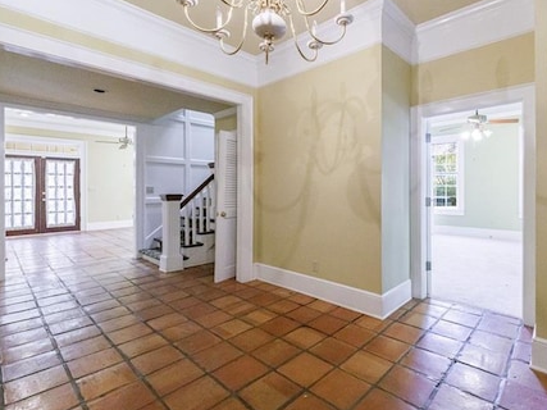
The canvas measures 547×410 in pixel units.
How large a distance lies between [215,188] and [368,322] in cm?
259

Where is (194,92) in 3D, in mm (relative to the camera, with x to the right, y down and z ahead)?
(-816, -1248, 3359)

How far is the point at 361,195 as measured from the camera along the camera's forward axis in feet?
8.92

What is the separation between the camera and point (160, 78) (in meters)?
3.12

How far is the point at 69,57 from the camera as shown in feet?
8.78

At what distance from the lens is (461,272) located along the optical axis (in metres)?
3.79

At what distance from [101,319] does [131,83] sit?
273 centimetres

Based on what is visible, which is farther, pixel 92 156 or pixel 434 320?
pixel 92 156

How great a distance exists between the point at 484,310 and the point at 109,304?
12.6ft

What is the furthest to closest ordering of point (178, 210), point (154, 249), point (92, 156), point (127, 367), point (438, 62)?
point (92, 156), point (154, 249), point (178, 210), point (438, 62), point (127, 367)

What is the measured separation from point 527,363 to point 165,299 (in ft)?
11.0

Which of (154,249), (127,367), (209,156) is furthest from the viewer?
(209,156)

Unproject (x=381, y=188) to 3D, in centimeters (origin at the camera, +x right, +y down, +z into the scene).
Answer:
(102, -16, 256)

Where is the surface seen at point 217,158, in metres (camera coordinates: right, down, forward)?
(-0.70, -0.66, 4.17)

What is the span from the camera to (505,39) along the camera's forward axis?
86.2 inches

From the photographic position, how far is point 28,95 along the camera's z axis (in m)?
4.78

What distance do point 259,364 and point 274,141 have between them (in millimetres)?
2434

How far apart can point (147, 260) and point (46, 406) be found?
3.53 meters

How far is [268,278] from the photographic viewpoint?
12.5ft

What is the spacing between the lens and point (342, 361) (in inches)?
80.0

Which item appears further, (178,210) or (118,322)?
(178,210)

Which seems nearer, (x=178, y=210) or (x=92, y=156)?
(x=178, y=210)

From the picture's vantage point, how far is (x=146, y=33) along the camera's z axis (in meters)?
3.03
